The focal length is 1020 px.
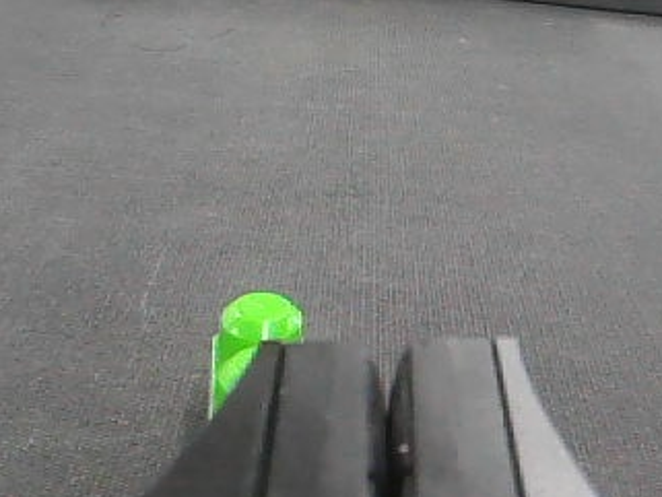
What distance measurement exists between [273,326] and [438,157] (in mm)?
275

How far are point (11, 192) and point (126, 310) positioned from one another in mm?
130

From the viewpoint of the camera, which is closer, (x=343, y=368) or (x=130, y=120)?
(x=343, y=368)

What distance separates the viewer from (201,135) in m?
0.603

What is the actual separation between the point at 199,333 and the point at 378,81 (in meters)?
0.351

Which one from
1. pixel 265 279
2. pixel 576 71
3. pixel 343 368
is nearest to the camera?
pixel 343 368

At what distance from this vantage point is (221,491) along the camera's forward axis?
89 mm

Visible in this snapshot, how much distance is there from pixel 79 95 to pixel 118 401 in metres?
0.323

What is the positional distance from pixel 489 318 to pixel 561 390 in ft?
0.179

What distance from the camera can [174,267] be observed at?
459mm

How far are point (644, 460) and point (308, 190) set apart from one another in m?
0.242

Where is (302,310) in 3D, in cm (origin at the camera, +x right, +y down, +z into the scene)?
(-1.2, 2.5, 43.4)

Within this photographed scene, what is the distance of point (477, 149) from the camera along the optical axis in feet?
2.031

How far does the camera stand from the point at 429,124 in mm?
649

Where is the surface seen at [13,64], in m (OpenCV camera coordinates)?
(-0.214, -0.124, 0.689)

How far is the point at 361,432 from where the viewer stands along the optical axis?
9.6cm

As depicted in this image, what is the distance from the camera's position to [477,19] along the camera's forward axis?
893mm

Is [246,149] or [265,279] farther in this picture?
[246,149]

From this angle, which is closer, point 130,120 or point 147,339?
point 147,339

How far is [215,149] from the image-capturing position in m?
0.585

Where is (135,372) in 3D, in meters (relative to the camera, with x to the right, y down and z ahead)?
(-0.072, 0.045, 0.387)

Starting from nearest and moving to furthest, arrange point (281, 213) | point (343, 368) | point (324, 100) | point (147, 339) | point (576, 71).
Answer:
point (343, 368) → point (147, 339) → point (281, 213) → point (324, 100) → point (576, 71)

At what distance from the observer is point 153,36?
770mm
